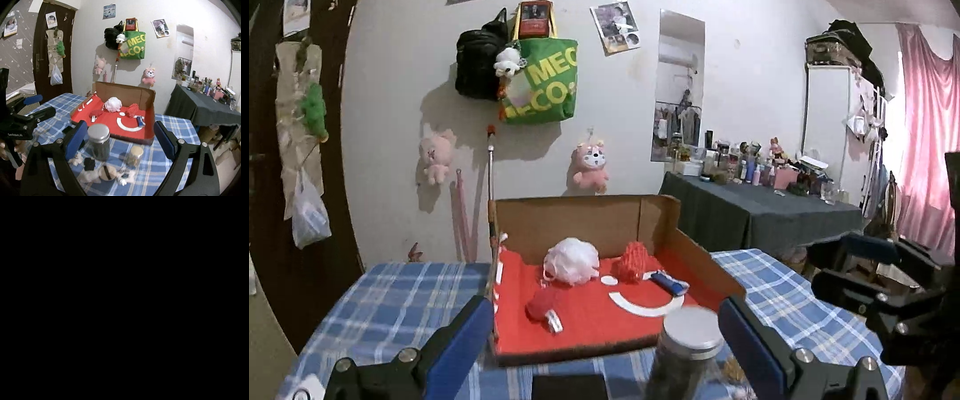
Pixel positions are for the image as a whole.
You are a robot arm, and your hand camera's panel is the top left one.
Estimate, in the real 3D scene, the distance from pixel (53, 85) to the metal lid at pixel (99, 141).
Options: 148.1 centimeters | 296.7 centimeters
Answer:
148.1 centimeters
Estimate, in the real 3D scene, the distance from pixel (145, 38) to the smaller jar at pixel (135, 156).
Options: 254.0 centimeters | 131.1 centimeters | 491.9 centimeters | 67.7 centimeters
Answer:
131.1 centimeters
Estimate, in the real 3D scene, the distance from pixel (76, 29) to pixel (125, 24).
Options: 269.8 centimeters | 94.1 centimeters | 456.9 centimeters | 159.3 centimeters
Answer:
94.1 centimeters
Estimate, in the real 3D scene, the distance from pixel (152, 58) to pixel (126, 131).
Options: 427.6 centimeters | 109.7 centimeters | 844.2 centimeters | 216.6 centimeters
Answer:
109.7 centimeters
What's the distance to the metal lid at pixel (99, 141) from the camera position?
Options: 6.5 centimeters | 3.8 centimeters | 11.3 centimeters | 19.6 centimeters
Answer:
19.6 centimeters
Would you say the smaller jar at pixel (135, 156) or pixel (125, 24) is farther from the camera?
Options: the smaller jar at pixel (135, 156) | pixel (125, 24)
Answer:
pixel (125, 24)
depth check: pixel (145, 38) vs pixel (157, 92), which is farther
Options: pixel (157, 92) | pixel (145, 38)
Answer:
pixel (157, 92)
